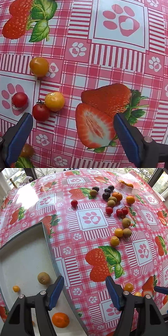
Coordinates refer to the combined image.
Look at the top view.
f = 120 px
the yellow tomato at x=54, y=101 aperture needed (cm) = 2.2
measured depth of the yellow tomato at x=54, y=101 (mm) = 128
